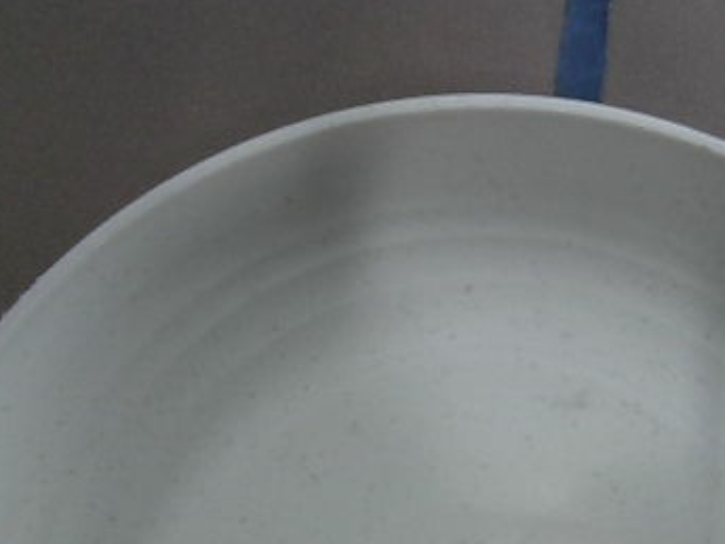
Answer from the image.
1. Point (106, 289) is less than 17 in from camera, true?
yes
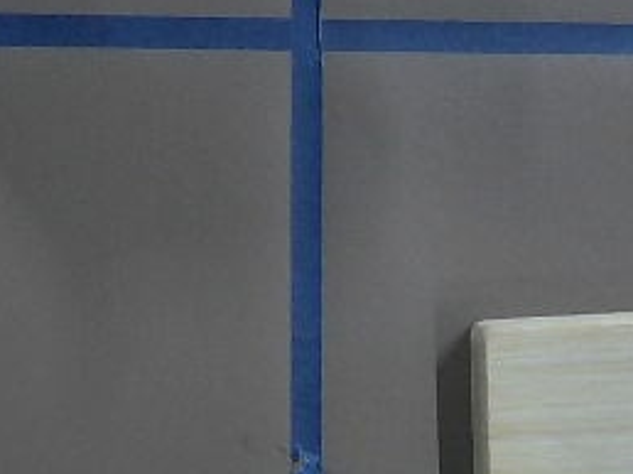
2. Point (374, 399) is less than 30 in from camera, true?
yes
